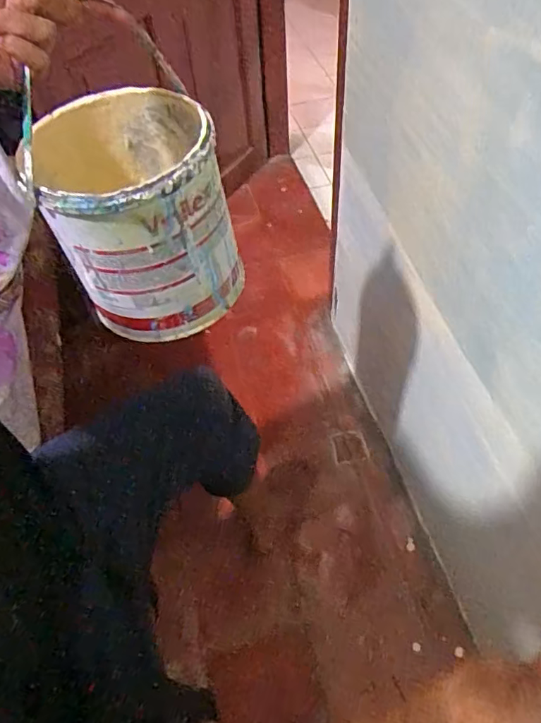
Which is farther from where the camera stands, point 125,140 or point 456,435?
point 456,435

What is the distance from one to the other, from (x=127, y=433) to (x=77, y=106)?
0.544m

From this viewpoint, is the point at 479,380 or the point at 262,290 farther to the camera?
the point at 262,290

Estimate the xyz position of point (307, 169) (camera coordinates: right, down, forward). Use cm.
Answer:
(12.6, -64.4, 175.7)

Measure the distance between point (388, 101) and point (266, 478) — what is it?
77.8cm

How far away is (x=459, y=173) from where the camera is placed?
2.067 ft

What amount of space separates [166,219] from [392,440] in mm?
851

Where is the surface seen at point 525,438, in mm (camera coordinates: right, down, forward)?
(318, 95, 651)

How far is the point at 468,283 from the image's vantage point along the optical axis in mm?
676

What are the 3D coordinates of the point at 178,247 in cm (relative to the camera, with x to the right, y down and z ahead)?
(-8.4, -10.4, 48.2)

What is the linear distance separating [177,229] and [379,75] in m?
0.514

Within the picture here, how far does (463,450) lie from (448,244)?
33.6 centimetres

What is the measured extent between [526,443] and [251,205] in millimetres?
1183

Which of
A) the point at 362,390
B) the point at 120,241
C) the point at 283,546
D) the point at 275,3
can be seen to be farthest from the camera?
the point at 275,3

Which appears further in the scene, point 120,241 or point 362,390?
point 362,390

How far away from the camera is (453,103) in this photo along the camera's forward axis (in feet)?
1.954

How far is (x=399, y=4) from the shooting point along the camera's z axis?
672 mm

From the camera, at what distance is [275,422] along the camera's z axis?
1251 millimetres

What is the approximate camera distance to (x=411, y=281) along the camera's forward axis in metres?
0.841

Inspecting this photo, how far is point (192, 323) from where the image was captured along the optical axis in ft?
1.837

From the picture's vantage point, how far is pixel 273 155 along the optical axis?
1.738m

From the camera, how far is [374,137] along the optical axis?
0.871 metres

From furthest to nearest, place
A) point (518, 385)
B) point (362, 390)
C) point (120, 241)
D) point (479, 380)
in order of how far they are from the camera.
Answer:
1. point (362, 390)
2. point (479, 380)
3. point (518, 385)
4. point (120, 241)
